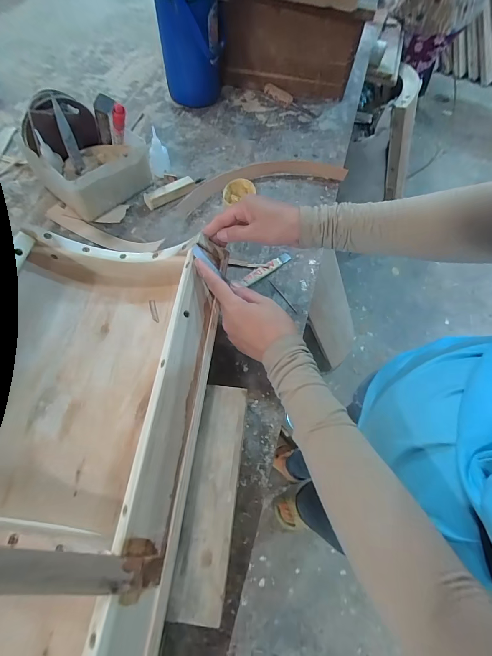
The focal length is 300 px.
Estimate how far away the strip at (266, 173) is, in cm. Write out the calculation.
Edges: (176, 206), (345, 168)
Physical span ≈ 33.3 cm
Apparent span = sqrt((345 - 176)^2 + (206 - 168)^2) = 173 px
Depth = focal length * physical span / apparent span = 300 * 33.3 / 173 = 57.7 cm
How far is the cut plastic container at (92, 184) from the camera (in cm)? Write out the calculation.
Edges: (25, 158), (148, 149)
Physical span ≈ 21.9 cm
Apparent span = sqrt((148 - 25)^2 + (158 - 149)^2) = 123 px
Depth = focal length * physical span / apparent span = 300 * 21.9 / 123 = 53.4 cm
